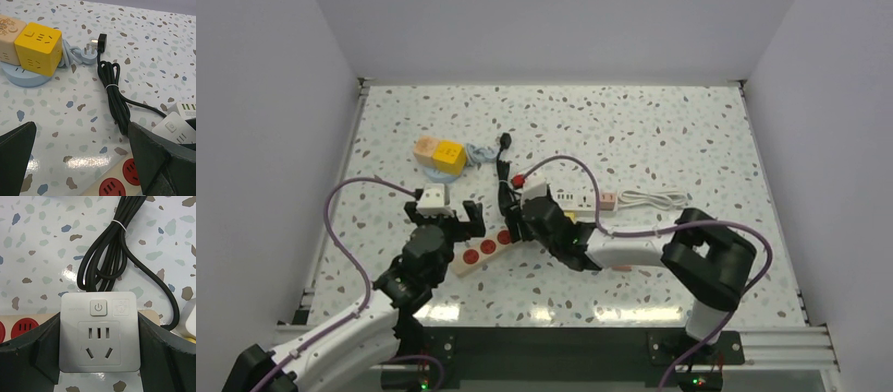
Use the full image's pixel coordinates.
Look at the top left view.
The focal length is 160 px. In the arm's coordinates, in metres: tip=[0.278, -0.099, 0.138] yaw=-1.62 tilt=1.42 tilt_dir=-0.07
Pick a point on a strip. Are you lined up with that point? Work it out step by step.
Strip: pixel (116, 188)
Spot straight below the gripper: (72, 157)
Error right in the picture ≈ 0.059 m
Error up in the picture ≈ -0.045 m
Picture right, in the arm's axes = (cos(yaw), sin(yaw)) = (cos(-1.62), sin(-1.62)) = (-0.049, -0.999)
Picture up, in the arm's axes = (-sin(yaw), cos(yaw)) = (0.999, -0.049)
Move = error right · picture right + error up · picture up = 0.059 · (-0.049, -0.999) + (-0.045) · (0.999, -0.049) = (-0.048, -0.057) m
Goal = tip + move = (0.278, -0.099) + (-0.048, -0.057) = (0.230, -0.156) m
Length of the move = √((-0.048)² + (-0.057)²) = 0.075 m
Lined up (within 0.02 m)? 0.075 ≥ 0.02, so no
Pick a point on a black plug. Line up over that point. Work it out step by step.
Black plug: pixel (100, 39)
Spot straight below the gripper: (72, 157)
Error right in the picture ≈ 0.047 m
Error up in the picture ≈ 0.251 m
Picture right, in the arm's axes = (cos(yaw), sin(yaw)) = (cos(-1.62), sin(-1.62)) = (-0.049, -0.999)
Picture up, in the arm's axes = (-sin(yaw), cos(yaw)) = (0.999, -0.049)
Move = error right · picture right + error up · picture up = 0.047 · (-0.049, -0.999) + 0.251 · (0.999, -0.049) = (0.248, -0.059) m
Goal = tip + move = (0.278, -0.099) + (0.248, -0.059) = (0.526, -0.158) m
Length of the move = √(0.248² + (-0.059)²) = 0.255 m
Lined up already (within 0.02 m)? 0.255 ≥ 0.02, so no
